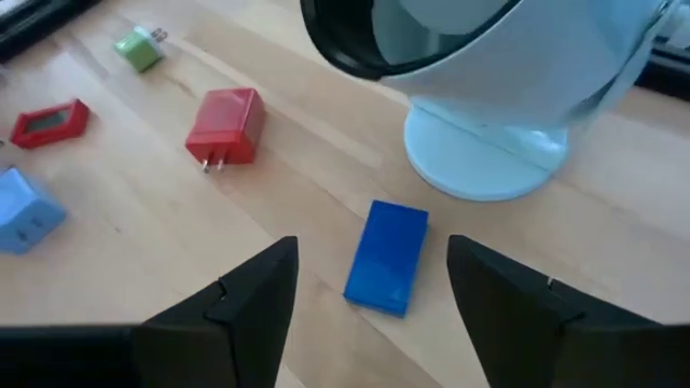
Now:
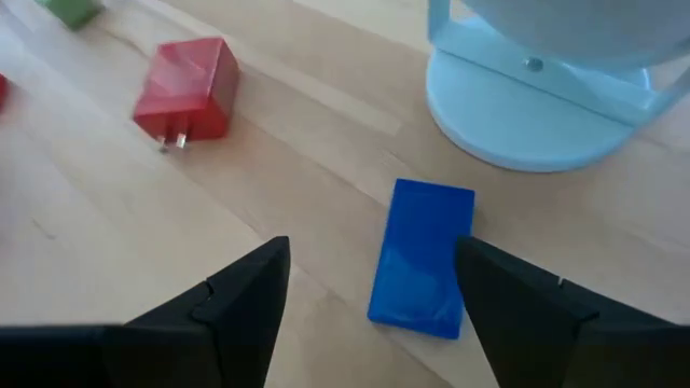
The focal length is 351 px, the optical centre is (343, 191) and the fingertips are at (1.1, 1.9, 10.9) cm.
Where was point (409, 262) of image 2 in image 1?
[378, 260]
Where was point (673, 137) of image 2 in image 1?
[581, 180]
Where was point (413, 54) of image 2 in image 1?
[397, 106]
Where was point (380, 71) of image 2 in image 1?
[371, 119]
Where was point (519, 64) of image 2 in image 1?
[472, 121]
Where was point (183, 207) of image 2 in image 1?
[217, 214]
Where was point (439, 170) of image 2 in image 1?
[407, 196]
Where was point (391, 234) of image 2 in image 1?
[366, 239]
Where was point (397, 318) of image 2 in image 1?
[364, 297]
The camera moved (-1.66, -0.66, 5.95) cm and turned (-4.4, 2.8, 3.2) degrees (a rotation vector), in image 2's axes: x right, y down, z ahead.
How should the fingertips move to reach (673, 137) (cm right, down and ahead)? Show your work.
Same point in image 1: (581, 180)
Lens distortion: small
With the camera's turn undone = (581, 180) rotated by (4.4, -2.8, -3.2) degrees = (557, 141)
Parallax in x = 557 - 673 = -116 px
Pixels from centre = 557 - 343 = 214 px
Depth = (focal length * move right - pixels from centre * move ahead) / parallax = (351 * (-1.66) - 214 * 5.95) / (-116) = (-582.66 - 1273.3) / (-116) = -1855.96 / (-116) = 16.0 cm
Right of the camera ~ 15.2 cm
Down from the camera ~ -2.5 cm
Offset = (right, down, depth) - fingertips = (15.2, -2.5, 16.0) - (1.1, 1.9, 10.9) = (14.1, -4.4, 5.1) cm
Would closing now pinch that exact spot? no
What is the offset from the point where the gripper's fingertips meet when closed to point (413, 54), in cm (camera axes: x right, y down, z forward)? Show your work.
Same point in image 1: (397, 106)
Lens distortion: small
With the camera's turn undone = (397, 106) rotated by (4.4, -2.8, -3.2) degrees = (375, 75)
Parallax in x = 375 - 413 = -38 px
Pixels from centre = 375 - 343 = 32 px
Depth = (focal length * move right - pixels from centre * move ahead) / parallax = (351 * (-1.66) - 32 * 5.95) / (-38) = (-582.66 - 190.4) / (-38) = -773.06 / (-38) = 20.3 cm
Right of the camera = (x - centre x) * depth / focal length = (413 - 343) * 20.3 / 351 = 4.0 cm
Down from the camera = (y - centre y) * depth / focal length = (54 - 191) * 20.3 / 351 = -7.9 cm
Offset = (right, down, depth) - fingertips = (4.0, -7.9, 20.3) - (1.1, 1.9, 10.9) = (2.9, -9.8, 9.4) cm
Would closing now pinch that exact spot? no
